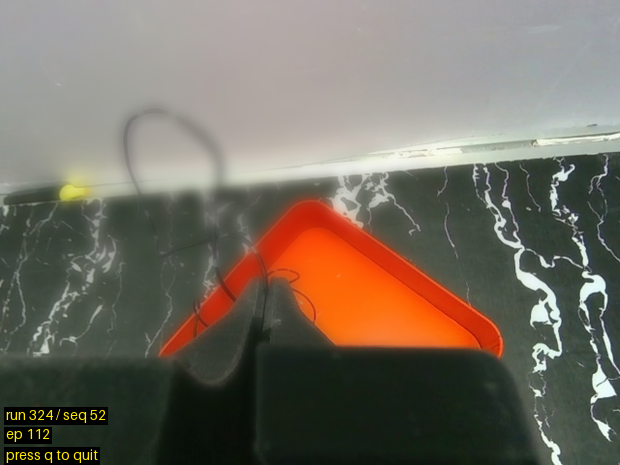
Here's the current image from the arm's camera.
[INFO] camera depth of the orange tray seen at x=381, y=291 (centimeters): 36
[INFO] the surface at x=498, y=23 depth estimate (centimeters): 30
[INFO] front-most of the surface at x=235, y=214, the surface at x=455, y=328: surface at x=455, y=328
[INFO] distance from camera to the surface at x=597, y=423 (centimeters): 31
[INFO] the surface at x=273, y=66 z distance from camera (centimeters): 32
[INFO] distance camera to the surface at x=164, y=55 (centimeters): 31
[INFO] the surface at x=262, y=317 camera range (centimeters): 10
